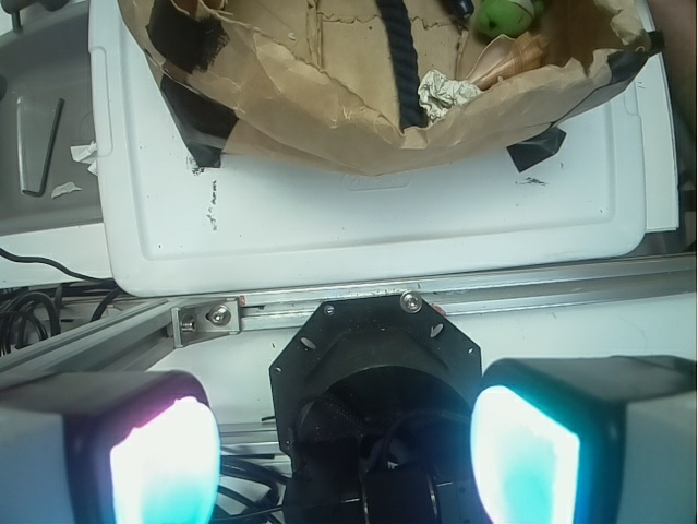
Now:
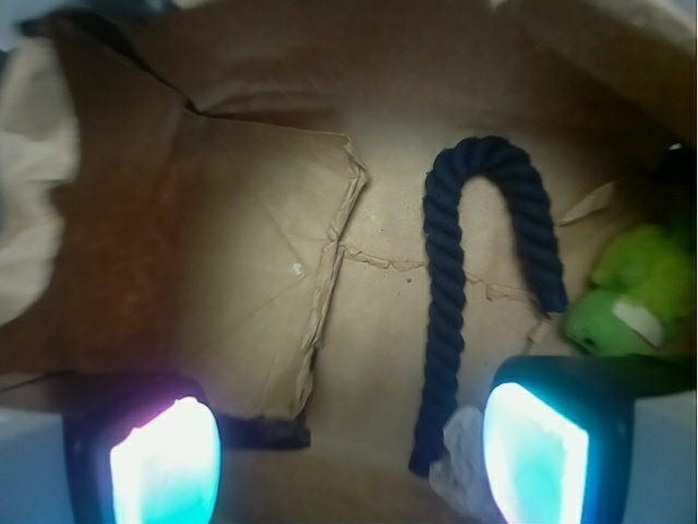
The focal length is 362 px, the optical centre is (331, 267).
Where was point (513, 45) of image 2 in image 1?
out of view
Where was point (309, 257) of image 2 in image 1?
[297, 26]
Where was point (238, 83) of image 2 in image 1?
out of view
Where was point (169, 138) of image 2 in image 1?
out of view
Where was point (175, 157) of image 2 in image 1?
out of view
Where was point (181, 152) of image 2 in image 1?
out of view
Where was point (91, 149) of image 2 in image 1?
out of view
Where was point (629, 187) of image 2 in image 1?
out of view
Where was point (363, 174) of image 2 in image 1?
out of view
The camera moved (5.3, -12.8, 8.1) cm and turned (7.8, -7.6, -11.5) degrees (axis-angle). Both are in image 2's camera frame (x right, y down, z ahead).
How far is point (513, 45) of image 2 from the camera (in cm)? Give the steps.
Match in image 1: out of view, so can't triangulate
Depth ≈ 13.3 cm
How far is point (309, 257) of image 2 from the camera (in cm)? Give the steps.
Match in image 1: (297, 26)
Lens distortion: too large to triangulate
Depth ≈ 18.4 cm
